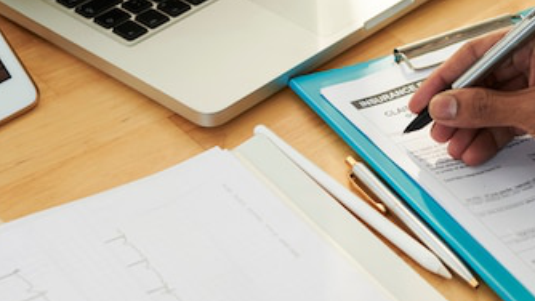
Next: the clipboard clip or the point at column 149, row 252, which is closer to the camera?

the point at column 149, row 252

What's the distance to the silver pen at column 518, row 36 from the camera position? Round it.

89 centimeters

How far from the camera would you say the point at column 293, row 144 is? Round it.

92 centimeters

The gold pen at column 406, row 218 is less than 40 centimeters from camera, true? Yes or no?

no

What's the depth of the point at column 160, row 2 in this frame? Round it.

99 centimeters

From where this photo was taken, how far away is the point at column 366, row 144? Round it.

91 centimeters

